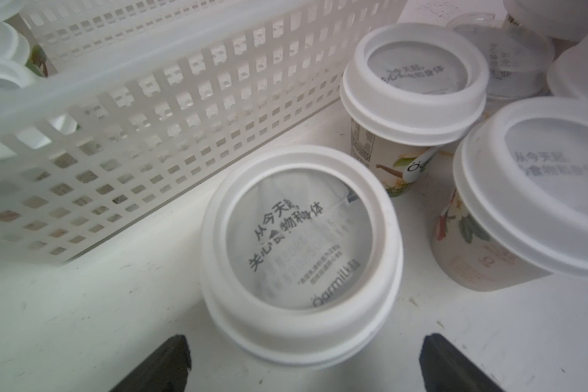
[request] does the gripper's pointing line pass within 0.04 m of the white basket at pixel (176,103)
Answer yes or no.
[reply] no
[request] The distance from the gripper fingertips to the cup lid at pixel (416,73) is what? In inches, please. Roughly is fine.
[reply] That's about 5 in.
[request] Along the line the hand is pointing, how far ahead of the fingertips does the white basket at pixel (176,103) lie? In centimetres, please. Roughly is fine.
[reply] The white basket at pixel (176,103): 6 cm.
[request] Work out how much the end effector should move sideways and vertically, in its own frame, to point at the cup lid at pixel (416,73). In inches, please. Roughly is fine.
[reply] Move 2 in to the right and 3 in up.
